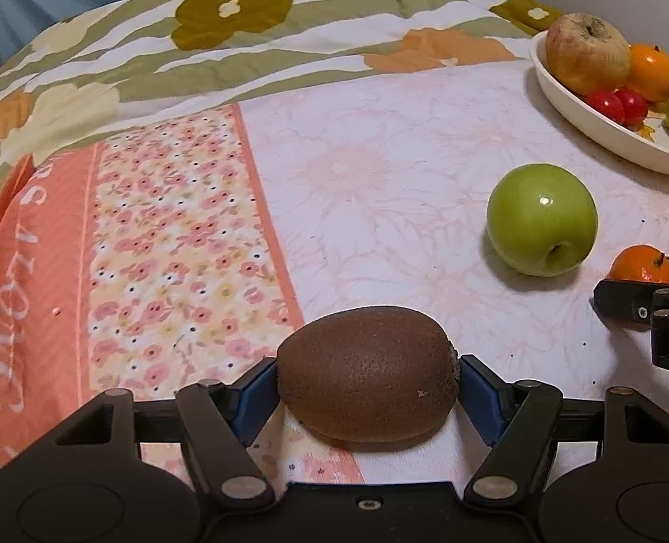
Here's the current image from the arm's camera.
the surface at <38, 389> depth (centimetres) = 16.2
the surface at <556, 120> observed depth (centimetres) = 27.3
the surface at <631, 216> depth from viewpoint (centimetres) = 21.7
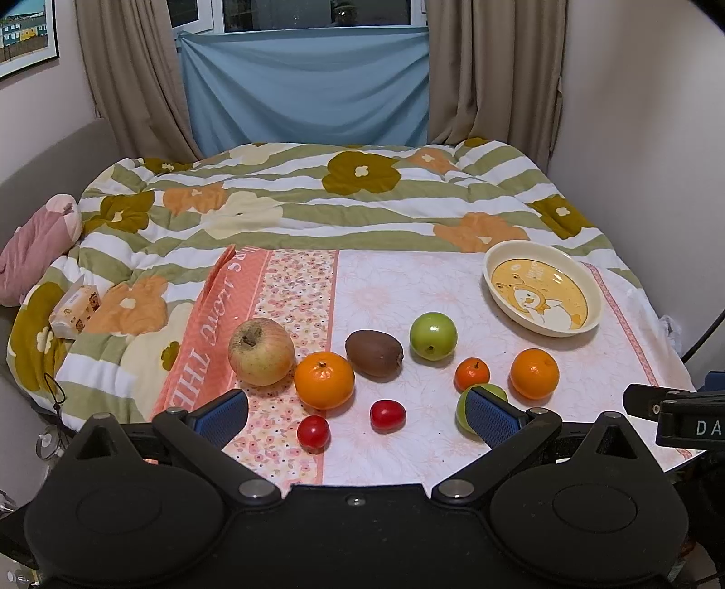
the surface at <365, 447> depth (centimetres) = 31.7
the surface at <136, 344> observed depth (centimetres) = 63.5
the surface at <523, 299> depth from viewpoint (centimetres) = 44.7
